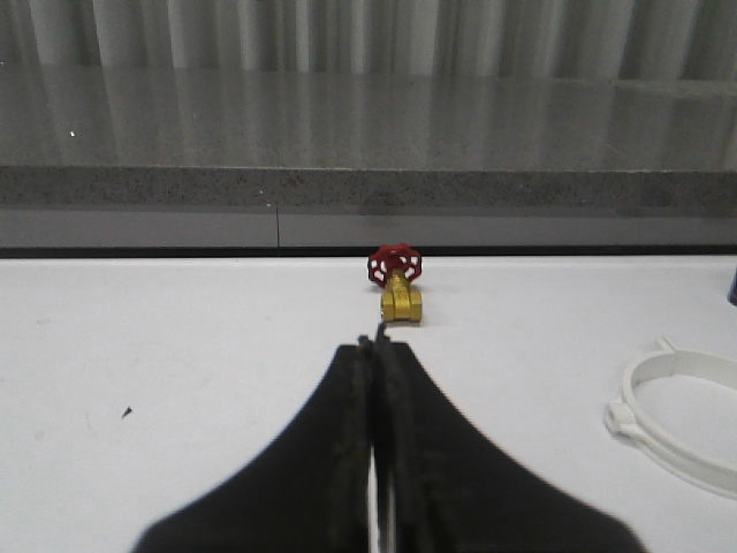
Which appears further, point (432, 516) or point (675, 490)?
point (675, 490)

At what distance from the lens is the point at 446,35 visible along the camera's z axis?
1062mm

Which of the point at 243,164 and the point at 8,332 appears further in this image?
the point at 243,164

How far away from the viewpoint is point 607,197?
0.58m

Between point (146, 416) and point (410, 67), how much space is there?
0.87 m

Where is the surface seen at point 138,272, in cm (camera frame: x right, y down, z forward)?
(-22.6, 2.1, 55.7)

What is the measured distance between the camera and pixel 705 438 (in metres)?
0.37

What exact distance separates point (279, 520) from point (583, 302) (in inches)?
20.08

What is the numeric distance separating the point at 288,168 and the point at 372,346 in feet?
1.43

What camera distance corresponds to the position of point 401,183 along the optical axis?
56.6 centimetres

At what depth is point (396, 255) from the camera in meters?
0.52

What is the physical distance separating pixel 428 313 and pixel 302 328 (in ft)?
0.37

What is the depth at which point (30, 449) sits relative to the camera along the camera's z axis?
1.140 ft

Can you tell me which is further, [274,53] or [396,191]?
[274,53]

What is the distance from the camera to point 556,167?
0.58 m

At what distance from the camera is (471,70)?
1100 mm

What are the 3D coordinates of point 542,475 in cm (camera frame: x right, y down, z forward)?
(10.4, 13.4, 34.0)

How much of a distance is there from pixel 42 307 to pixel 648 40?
3.720 ft

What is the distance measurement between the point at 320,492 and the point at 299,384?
35.3 centimetres

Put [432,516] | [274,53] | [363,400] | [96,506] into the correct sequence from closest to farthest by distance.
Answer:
[432,516] < [363,400] < [96,506] < [274,53]

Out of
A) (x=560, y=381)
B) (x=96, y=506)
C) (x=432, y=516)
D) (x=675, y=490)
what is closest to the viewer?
(x=432, y=516)

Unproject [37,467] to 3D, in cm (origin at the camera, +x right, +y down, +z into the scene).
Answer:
(-19.6, 12.8, 33.6)

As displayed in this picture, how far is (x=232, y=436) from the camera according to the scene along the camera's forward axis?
0.36 metres
